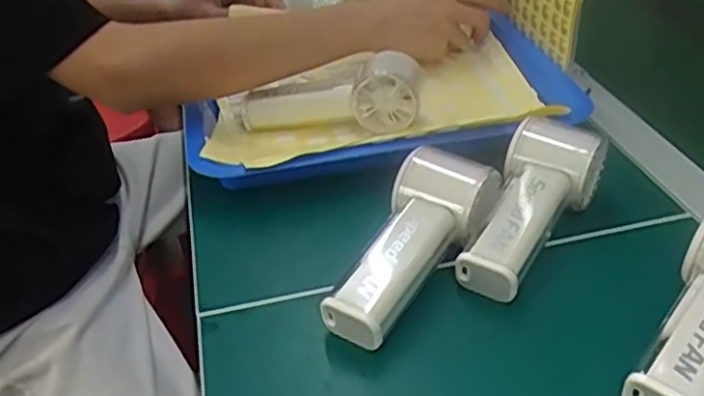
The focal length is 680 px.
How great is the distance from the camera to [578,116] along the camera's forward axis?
53.4 centimetres

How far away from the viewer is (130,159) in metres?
0.909

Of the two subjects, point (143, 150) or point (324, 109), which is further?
point (143, 150)

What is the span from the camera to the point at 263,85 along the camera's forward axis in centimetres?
58.2

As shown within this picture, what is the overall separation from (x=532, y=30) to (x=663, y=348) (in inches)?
14.98

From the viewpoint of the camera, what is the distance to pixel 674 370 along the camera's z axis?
0.337m

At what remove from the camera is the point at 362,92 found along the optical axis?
0.546m

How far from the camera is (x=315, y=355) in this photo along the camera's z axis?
392 mm

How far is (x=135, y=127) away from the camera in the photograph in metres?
1.046

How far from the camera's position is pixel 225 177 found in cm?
50.6

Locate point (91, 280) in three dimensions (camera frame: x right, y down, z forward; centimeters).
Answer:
(-29.3, 9.3, 76.1)

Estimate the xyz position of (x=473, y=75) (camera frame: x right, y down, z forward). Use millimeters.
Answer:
(121, -122, 675)

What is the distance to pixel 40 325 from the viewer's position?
0.703 m

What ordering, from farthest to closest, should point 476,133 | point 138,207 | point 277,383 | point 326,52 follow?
point 138,207 > point 326,52 > point 476,133 > point 277,383

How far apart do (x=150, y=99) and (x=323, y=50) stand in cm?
15.3

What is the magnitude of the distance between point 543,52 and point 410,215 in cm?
27.5

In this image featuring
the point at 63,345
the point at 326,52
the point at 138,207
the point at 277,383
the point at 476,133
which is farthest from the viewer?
the point at 138,207

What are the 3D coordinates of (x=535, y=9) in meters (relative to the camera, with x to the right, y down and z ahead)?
(0.174, -0.179, 0.641)

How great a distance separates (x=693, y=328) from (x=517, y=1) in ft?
1.362

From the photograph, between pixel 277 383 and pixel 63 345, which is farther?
pixel 63 345

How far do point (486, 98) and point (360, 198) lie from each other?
197 mm

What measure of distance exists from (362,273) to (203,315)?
10.8 centimetres

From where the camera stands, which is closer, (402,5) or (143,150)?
(402,5)
